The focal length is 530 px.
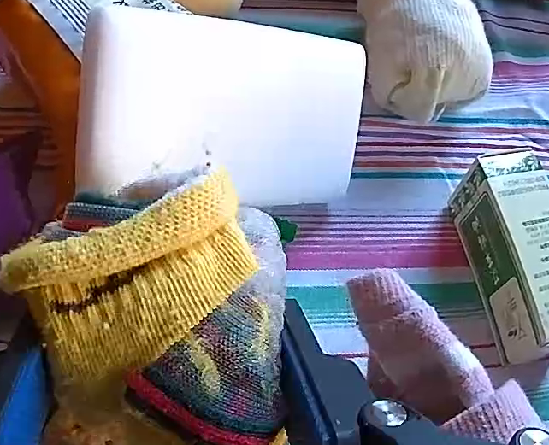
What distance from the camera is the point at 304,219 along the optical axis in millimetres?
185

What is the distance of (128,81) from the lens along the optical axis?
128 millimetres

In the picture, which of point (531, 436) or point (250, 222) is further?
point (250, 222)

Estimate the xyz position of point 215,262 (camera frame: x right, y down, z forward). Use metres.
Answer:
(-0.011, 0.007, 0.097)

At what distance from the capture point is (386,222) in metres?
0.186

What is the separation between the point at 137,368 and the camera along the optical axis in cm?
8.8

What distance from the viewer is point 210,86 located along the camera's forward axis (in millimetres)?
139

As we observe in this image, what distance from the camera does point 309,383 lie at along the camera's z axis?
0.292 ft

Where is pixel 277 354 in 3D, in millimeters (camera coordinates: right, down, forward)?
(1, 25, 98)

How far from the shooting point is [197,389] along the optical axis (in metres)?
0.088

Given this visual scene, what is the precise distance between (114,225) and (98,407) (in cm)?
3.5

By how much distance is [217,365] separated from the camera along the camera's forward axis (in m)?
0.090

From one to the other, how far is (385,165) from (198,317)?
0.126 metres

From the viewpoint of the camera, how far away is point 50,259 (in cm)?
8.5

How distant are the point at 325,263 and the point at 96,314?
10.2 cm

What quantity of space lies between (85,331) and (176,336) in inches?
0.64

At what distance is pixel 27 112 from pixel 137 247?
14.1 centimetres

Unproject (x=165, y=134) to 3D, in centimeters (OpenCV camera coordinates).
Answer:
(-2.9, -2.3, 13.6)
